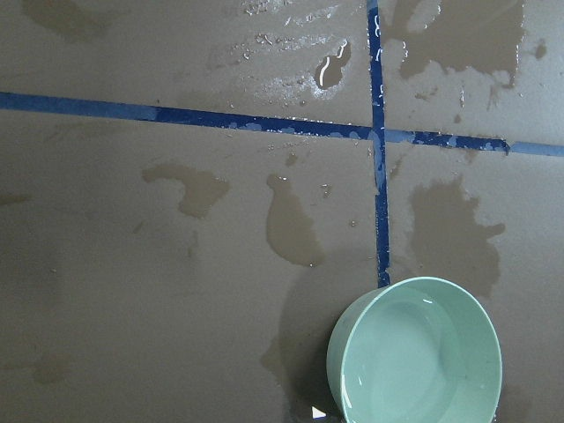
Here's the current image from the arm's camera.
depth of the surface at (291, 270): 28 cm
depth of the surface at (296, 122): 29 cm
depth of the surface at (196, 31): 27 cm
